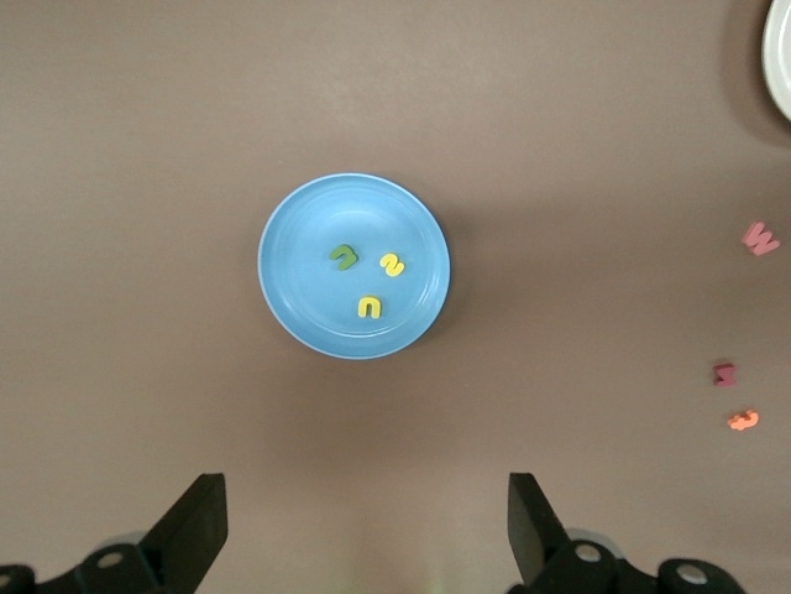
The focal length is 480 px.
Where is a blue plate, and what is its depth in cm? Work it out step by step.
Location: (359, 210)
Edge pixels: (258, 266), (449, 266)
Size in the image = 449 - 258 = 191 px
Physical size: about 19.7 cm
Depth = focal length * physical size / size in the image = 480 * 19.7 / 191 = 49.5 cm
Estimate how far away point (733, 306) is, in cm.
52.2
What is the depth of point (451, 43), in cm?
44.8
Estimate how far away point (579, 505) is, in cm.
60.7
